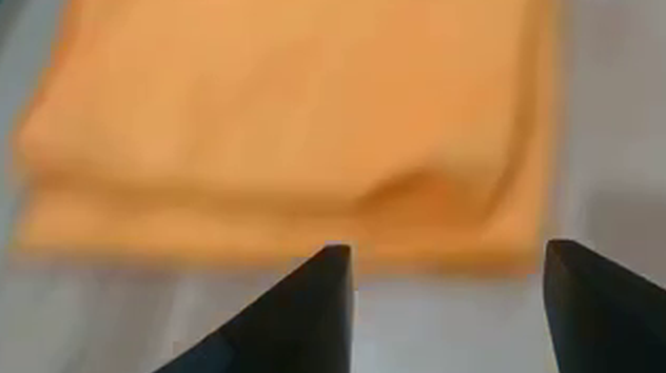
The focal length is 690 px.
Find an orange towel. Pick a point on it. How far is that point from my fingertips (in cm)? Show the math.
Where the fingertips would meet: at (444, 274), depth ≈ 11.0 cm
Orange towel: at (294, 104), depth ≈ 24.5 cm
Forward = object depth - fingertip depth = 24.5 - 11.0 = 13.5 cm
Right of the fingertips ≈ -4.1 cm
Down from the fingertips ≈ -3.7 cm
Straight-line distance = √(forward² + right² + down²) = √(13.5² + (-4.1)² + (-3.7)²) = 14.6 cm
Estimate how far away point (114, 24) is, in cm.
27.7
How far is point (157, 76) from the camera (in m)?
0.26
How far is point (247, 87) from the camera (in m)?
0.25
